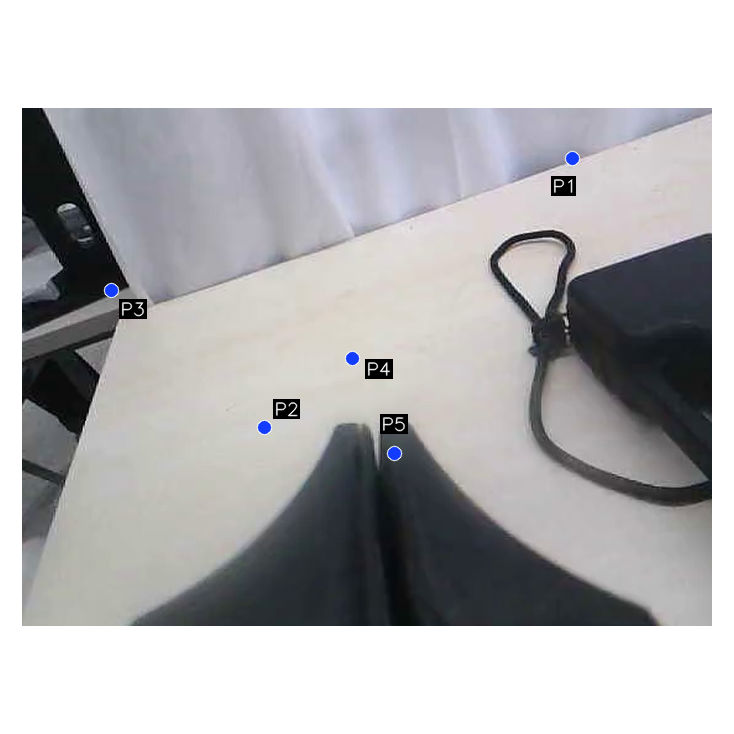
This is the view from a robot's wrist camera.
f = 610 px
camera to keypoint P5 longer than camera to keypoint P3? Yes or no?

no

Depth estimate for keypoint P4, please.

0.486 m

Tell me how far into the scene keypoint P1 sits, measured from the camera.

0.674 m

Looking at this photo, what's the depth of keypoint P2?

0.447 m

